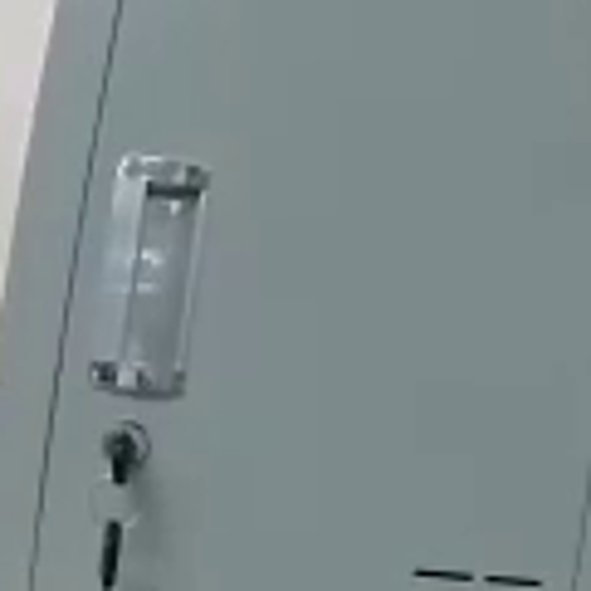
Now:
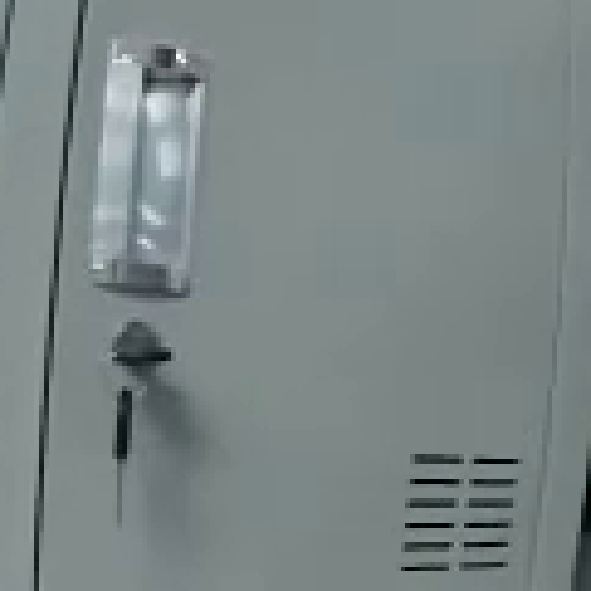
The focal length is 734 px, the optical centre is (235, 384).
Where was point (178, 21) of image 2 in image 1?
out of view
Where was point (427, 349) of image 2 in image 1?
out of view
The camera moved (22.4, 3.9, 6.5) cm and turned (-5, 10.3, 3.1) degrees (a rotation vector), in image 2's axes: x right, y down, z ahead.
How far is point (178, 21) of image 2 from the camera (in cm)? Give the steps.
Same point in image 1: out of view, so can't triangulate
Estimated depth: about 31.5 cm
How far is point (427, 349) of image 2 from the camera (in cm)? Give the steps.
Same point in image 1: out of view, so can't triangulate
Estimated depth: about 35.7 cm
